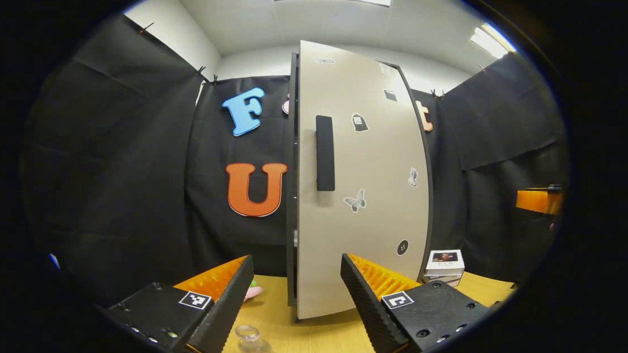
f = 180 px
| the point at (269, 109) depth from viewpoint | 90 cm |
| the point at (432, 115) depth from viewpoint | 97 cm |
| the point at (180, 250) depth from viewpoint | 64 cm |
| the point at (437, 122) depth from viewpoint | 95 cm |
